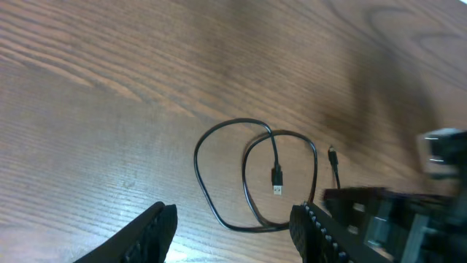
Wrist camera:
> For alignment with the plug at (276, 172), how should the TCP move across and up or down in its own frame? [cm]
6.0 cm right and 13.4 cm down.
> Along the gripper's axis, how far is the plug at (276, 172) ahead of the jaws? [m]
0.215 m.
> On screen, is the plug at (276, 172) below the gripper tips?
No.
